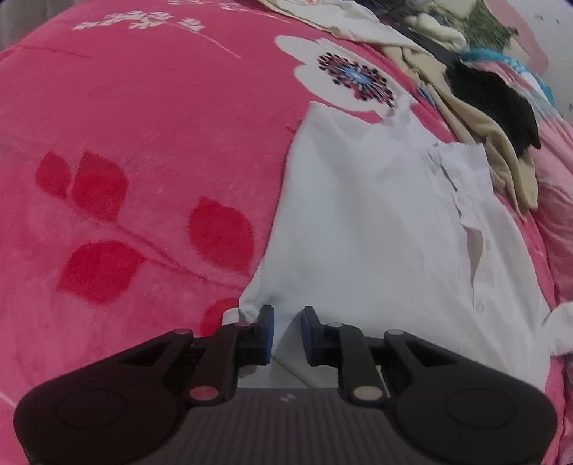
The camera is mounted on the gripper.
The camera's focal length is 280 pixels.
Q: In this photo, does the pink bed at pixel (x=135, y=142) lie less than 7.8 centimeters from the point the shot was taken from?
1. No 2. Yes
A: 1.
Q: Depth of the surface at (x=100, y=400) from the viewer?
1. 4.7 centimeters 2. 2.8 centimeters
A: 1.
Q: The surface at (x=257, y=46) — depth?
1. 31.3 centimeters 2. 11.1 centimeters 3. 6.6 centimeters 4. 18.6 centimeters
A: 1.
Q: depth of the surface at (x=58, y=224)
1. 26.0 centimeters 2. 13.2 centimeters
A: 2.
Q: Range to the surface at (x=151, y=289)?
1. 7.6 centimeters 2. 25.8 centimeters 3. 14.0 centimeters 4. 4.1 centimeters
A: 3.
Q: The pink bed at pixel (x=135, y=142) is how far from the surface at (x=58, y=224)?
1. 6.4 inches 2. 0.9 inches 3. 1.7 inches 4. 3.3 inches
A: 4.
